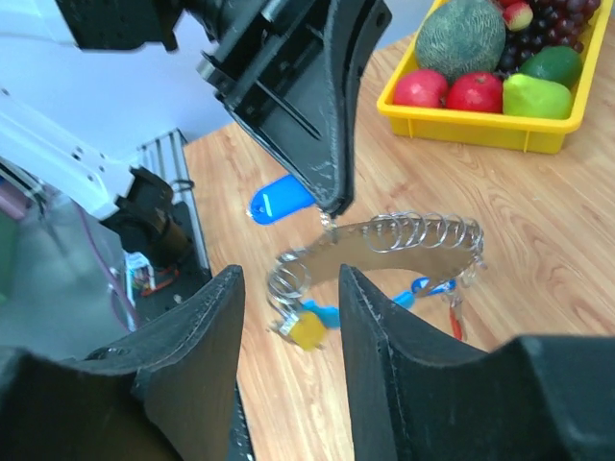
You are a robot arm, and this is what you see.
**Question:** whats closer to the camera point (376, 211) or point (297, 32)
**Answer:** point (297, 32)

**Question:** State how much farther from the camera point (186, 88) is than point (32, 293).
**Answer:** about 4.1 inches

**Question:** Quick check: how far is point (373, 365) from point (32, 293)?
**Answer:** about 29.0 inches

**Question:** What is the distance between the camera and point (373, 365)?
**Answer:** about 3.3 inches

**Question:** Does point (180, 89) appear closer to the camera than point (135, 215) in this picture? Answer yes or no.
**Answer:** no

